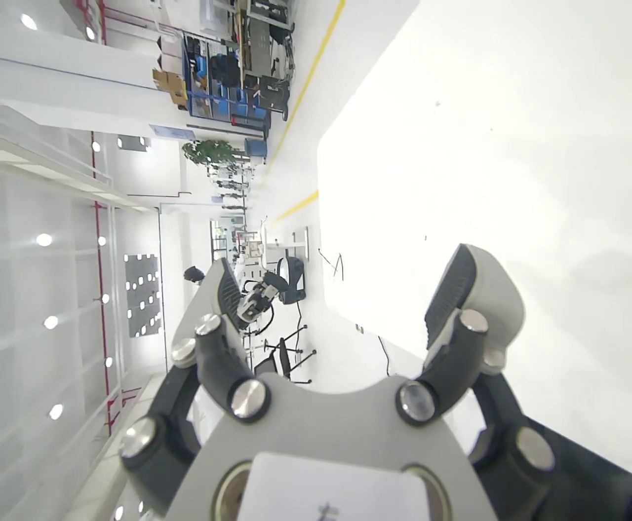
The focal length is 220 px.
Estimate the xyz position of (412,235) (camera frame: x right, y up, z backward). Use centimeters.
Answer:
(13.8, 1.5, -39.2)

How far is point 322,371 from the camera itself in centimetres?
275.8

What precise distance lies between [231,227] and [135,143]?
3.406 meters

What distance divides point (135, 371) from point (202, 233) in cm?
398.5

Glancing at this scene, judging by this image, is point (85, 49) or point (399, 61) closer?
point (399, 61)

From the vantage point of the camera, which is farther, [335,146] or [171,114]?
[171,114]

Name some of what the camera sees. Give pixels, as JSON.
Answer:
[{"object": "loose ties", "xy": [337, 263]}]

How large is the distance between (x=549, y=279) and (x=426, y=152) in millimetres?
238

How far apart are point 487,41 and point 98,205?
884.0cm

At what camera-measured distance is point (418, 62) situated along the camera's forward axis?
364 millimetres

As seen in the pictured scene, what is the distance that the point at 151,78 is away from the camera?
4729 mm

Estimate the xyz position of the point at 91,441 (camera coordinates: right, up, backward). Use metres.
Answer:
(-5.086, -4.143, -4.529)

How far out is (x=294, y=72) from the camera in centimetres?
342.7

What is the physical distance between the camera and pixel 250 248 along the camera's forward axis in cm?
296.3

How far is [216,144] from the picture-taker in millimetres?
5924

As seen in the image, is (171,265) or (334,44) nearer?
(334,44)

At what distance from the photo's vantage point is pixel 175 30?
14.790 ft

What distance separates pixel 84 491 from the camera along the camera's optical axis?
3.992 metres
